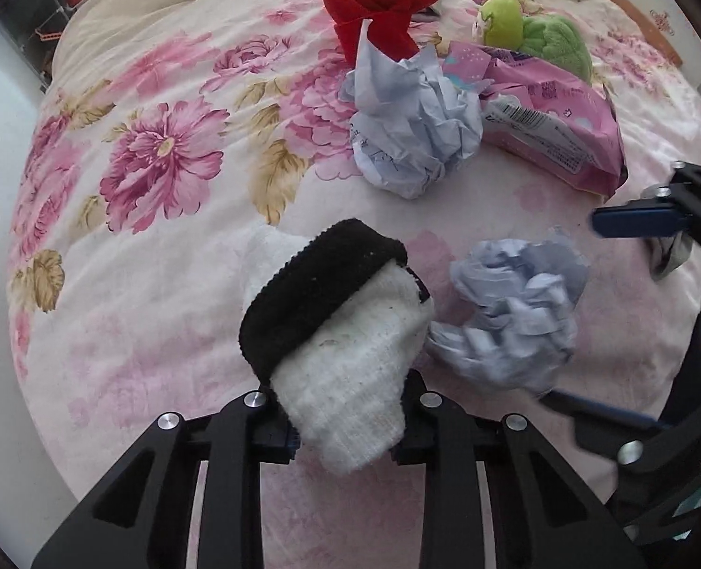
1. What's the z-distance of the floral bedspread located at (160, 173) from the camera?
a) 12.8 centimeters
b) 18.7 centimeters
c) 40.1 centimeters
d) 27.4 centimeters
a
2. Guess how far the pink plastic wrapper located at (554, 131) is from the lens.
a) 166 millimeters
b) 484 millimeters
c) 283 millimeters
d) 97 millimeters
d
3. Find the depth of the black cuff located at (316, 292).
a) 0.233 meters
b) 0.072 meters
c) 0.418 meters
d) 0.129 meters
b
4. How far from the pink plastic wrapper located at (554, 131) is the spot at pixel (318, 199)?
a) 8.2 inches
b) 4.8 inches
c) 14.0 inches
b
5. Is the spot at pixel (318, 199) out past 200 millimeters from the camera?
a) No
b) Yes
a
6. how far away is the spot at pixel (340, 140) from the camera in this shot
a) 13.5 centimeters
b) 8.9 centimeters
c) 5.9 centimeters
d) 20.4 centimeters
a
